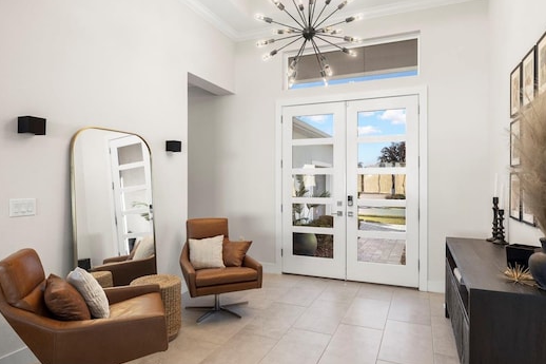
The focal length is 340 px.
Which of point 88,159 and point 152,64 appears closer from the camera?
point 88,159

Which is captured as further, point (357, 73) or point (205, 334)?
point (357, 73)

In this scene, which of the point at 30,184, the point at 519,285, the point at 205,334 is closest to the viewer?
the point at 519,285

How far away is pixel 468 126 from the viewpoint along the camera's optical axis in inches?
159

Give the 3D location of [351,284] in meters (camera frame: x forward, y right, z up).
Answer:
(4.49, 1.05, -1.36)

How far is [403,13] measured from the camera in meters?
4.37

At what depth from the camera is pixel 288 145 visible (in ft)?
16.3

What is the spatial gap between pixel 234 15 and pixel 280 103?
1.32 m

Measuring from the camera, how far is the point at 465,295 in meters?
2.19

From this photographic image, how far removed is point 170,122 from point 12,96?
1701 millimetres

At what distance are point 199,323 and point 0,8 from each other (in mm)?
2962

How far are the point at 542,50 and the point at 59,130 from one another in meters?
3.56

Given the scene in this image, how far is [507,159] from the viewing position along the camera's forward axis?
3122 mm

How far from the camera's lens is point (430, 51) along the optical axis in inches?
166

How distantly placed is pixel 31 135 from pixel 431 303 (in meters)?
4.14

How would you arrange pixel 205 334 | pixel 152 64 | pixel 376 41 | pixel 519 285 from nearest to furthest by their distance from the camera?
1. pixel 519 285
2. pixel 205 334
3. pixel 152 64
4. pixel 376 41

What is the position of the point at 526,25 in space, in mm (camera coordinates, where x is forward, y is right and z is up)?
(2588, 1940, 1192)

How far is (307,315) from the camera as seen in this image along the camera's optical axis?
3.45 meters

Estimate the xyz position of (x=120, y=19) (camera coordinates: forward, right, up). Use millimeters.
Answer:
(3350, -1470, 1568)

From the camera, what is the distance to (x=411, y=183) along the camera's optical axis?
430 centimetres

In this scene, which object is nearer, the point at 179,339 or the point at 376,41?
the point at 179,339

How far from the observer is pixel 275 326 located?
126 inches

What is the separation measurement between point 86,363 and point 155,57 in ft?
9.96
